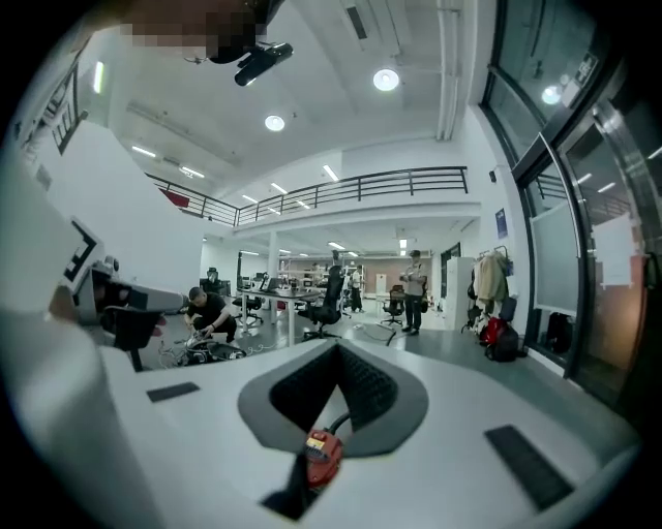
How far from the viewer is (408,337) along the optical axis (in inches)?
101.64

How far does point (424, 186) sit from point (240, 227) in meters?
6.282

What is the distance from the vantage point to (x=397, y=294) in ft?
13.040

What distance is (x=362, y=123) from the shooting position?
3.539m

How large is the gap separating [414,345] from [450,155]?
4.544 metres

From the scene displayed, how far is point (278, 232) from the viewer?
4.872 meters

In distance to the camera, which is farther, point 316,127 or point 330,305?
point 316,127

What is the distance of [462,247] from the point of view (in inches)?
147.24

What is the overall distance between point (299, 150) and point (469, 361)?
6859 millimetres

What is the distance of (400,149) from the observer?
360.4 centimetres

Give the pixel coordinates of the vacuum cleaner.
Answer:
[323, 455]

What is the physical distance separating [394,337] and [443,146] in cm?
489.4

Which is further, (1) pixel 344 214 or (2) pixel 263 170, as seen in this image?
(2) pixel 263 170

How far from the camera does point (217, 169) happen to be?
5923mm

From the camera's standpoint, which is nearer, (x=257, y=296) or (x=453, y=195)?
(x=257, y=296)

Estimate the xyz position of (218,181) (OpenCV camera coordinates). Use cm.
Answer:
(-646.3, -448.8, 677.6)

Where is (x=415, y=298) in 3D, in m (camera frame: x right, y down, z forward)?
(1.463, 0.656, 2.680)

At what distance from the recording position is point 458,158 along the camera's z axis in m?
2.917
